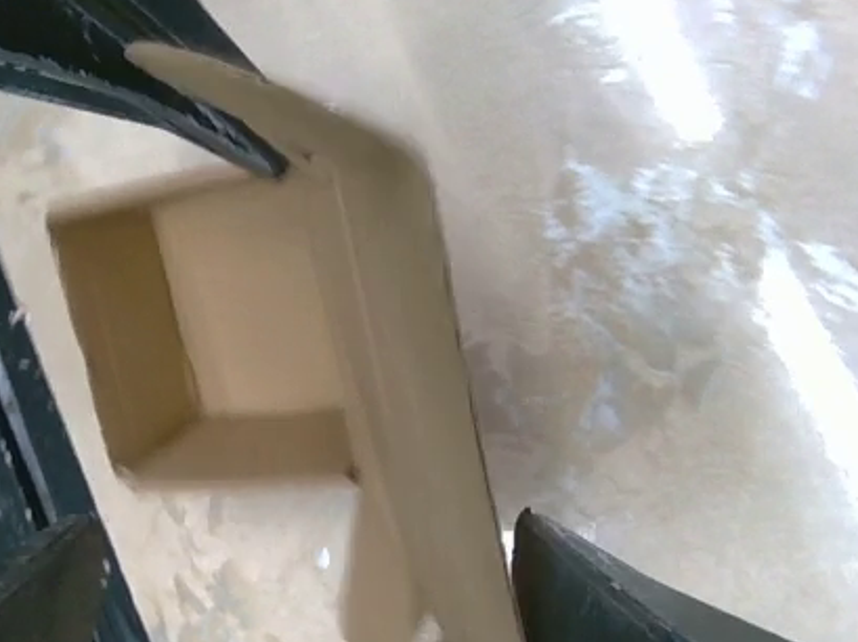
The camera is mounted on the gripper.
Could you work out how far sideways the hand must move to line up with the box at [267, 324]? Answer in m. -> 0.017 m to the left
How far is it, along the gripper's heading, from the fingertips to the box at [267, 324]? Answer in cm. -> 16.9 cm
